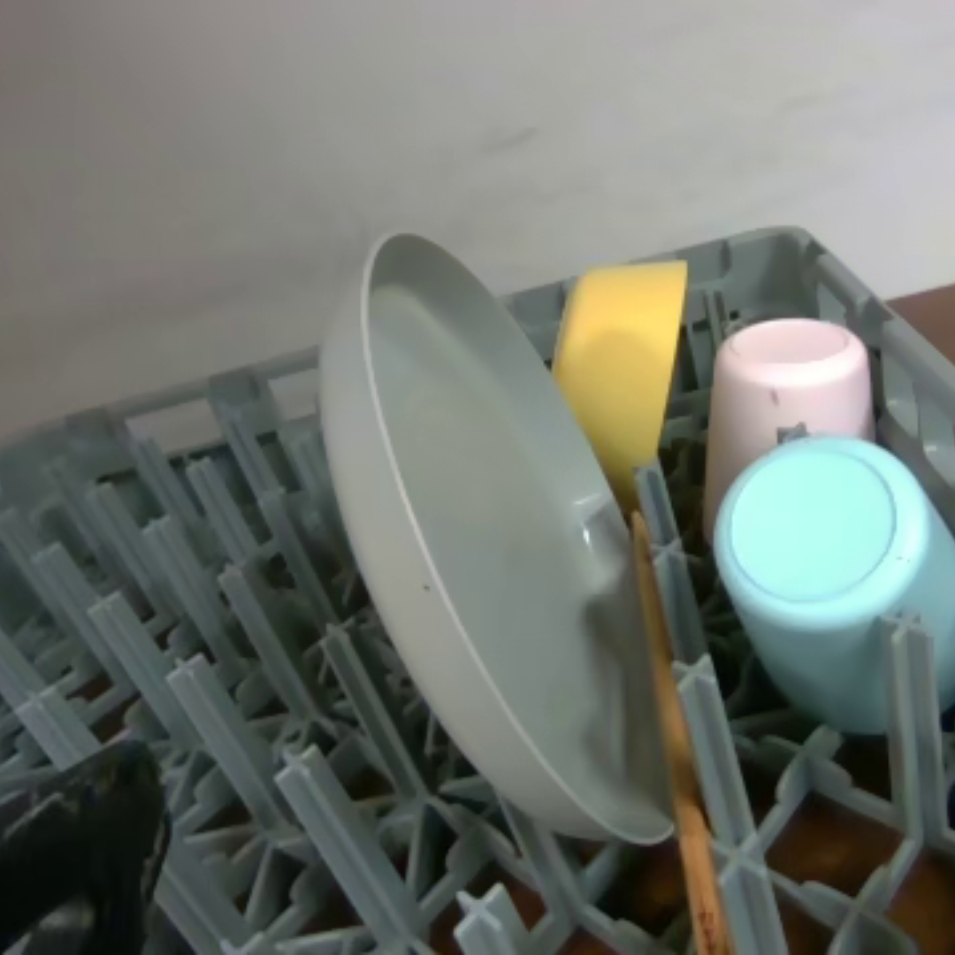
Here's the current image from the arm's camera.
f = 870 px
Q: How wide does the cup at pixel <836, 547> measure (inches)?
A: 2.4 inches or so.
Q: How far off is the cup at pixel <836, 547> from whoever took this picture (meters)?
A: About 0.223 meters from the camera.
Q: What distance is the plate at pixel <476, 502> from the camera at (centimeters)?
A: Close to 28.2 centimeters.
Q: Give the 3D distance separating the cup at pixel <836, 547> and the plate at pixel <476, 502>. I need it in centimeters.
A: I get 11.8 centimeters.
